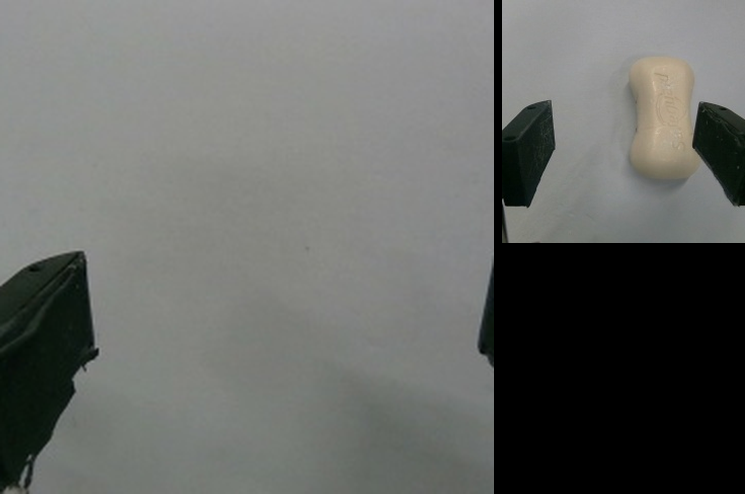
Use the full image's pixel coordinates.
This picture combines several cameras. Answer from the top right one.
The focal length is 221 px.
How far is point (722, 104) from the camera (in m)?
0.193
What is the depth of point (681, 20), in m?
0.206
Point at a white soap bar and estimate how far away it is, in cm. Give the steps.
Position in the image: (661, 119)
Endpoints: (663, 57), (665, 178)
Apparent size = sqrt((665 - 663)^2 + (178 - 57)^2) = 121 px
True size ≈ 9.0 cm
Distance = focal length * true size / apparent size = 221 * 9.0 / 121 = 16.4 cm
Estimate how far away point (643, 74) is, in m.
0.164
